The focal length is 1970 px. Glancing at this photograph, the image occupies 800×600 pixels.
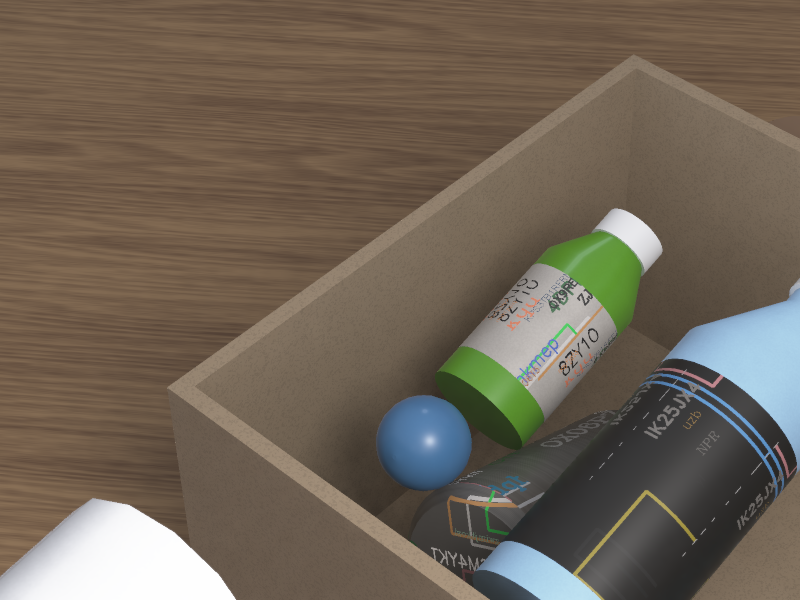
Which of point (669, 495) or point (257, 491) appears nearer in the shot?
point (669, 495)

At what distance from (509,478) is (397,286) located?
11.0 cm

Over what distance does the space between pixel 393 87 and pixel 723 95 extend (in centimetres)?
20.1

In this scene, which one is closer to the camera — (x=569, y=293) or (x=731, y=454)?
(x=731, y=454)

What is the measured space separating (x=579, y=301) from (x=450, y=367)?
0.06m

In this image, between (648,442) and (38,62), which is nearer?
(648,442)

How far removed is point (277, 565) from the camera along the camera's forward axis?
2.645ft

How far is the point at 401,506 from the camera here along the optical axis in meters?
0.96

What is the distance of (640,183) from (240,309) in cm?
23.4

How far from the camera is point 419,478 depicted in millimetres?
804

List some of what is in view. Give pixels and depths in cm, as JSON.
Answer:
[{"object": "ball", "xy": [423, 443], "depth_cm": 79.8}]

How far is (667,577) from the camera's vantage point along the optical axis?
2.383ft

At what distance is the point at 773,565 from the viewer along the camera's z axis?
36.62 inches

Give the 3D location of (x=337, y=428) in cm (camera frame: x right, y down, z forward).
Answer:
(-2.8, 5.8, 89.0)

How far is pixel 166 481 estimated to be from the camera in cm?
98.0

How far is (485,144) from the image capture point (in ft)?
3.83

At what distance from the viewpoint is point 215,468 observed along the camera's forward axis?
79.9 centimetres

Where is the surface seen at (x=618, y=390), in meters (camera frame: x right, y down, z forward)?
(0.113, 0.047, 1.015)
